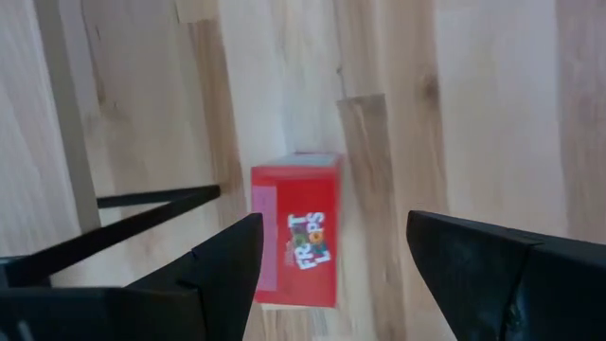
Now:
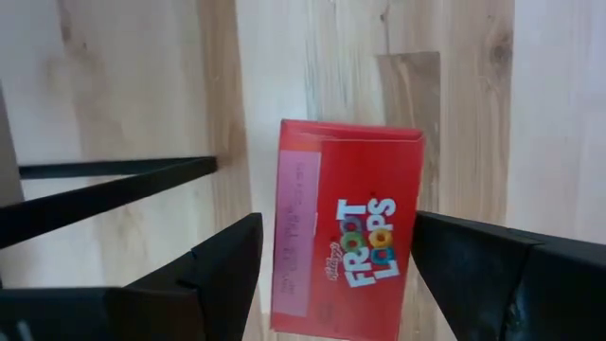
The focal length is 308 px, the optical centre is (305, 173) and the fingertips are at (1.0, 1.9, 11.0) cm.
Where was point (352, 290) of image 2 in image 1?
[302, 271]
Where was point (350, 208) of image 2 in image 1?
[296, 220]
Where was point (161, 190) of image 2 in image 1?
[176, 215]
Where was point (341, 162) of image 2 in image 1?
[289, 192]
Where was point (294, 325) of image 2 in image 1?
[269, 297]
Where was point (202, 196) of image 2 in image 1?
[210, 217]
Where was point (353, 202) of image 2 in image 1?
[298, 215]
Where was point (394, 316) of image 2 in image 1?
[330, 286]
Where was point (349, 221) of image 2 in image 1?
[296, 227]
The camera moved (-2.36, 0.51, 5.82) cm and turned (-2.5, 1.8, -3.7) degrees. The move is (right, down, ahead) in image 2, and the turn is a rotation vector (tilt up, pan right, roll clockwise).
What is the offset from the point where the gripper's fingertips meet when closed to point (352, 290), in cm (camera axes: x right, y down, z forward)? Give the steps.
In image 1: (302, 271)
Lens distortion: small
Corrected for the turn = (302, 271) rotated by (2.5, -1.8, 3.7) degrees = (287, 256)
Shift in x = 287 - 352 = -65 px
Pixels from centre = 287 - 305 = -18 px
Depth = (focal length * move right - pixels from centre * move ahead) / shift = (308 * (-2.36) - (-18) * 5.82) / (-65) = (-726.88 - (-104.76)) / (-65) = -622.12 / (-65) = 9.6 cm
Right of the camera = (x - centre x) * depth / focal length = (352 - 305) * 9.6 / 308 = 1.5 cm
Down from the camera = (y - centre y) * depth / focal length = (290 - 173) * 9.6 / 308 = 3.6 cm
Offset = (right, down, depth) - fingertips = (1.5, 3.6, 9.6) - (1.0, 1.9, 11.0) = (0.5, 1.7, -1.4) cm
If I closed now, would that point be between the fingertips? maybe
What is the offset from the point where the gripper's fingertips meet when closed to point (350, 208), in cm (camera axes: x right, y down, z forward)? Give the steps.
In image 1: (296, 220)
Lens distortion: small
Corrected for the turn = (296, 220) rotated by (2.5, -1.8, 3.7) degrees = (284, 205)
Shift in x = 284 - 350 = -66 px
Pixels from centre = 284 - 305 = -21 px
Depth = (focal length * move right - pixels from centre * move ahead) / shift = (308 * (-2.36) - (-21) * 5.82) / (-66) = (-726.88 - (-122.22)) / (-66) = -604.66 / (-66) = 9.2 cm
Right of the camera = (x - centre x) * depth / focal length = (350 - 305) * 9.2 / 308 = 1.3 cm
Down from the camera = (y - centre y) * depth / focal length = (208 - 173) * 9.2 / 308 = 1.0 cm
Offset = (right, down, depth) - fingertips = (1.3, 1.0, 9.2) - (1.0, 1.9, 11.0) = (0.3, -0.9, -1.8) cm
If I closed now, would that point be between the fingertips? maybe
